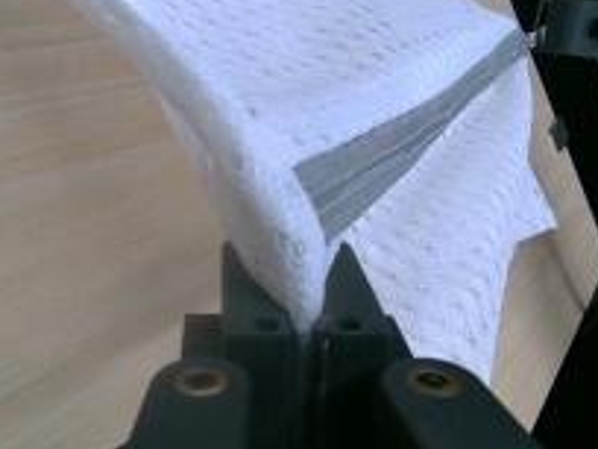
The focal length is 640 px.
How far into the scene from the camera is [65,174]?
15.2cm

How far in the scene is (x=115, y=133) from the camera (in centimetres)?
16.8

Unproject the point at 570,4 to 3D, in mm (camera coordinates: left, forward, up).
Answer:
(-113, 285, 92)

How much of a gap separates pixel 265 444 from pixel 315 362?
1.2 centimetres

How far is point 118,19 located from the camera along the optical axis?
0.350ft

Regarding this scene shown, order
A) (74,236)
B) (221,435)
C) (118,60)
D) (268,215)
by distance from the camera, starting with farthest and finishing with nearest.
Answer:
(118,60), (74,236), (268,215), (221,435)

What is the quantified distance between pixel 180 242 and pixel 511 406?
22.9 cm

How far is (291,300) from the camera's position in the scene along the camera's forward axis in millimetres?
90

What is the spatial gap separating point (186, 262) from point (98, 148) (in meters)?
0.040

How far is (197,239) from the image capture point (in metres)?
0.183

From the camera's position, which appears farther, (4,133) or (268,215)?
(4,133)

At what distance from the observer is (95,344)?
0.479 feet

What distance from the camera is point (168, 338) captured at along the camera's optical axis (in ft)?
0.540

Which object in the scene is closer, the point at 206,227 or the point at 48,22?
the point at 48,22

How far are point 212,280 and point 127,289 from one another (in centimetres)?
3.2

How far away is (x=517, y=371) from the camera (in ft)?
1.159

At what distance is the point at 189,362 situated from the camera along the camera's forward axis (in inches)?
2.94

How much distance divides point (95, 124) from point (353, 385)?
112 millimetres

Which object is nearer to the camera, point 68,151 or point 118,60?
point 68,151

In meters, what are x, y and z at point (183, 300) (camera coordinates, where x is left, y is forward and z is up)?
(0.032, 0.173, -0.021)

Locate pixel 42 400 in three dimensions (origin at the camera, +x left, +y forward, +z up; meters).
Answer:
(0.056, 0.132, -0.038)

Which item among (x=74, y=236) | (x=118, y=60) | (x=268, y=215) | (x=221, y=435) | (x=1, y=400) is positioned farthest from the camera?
(x=118, y=60)

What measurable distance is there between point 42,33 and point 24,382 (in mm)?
88
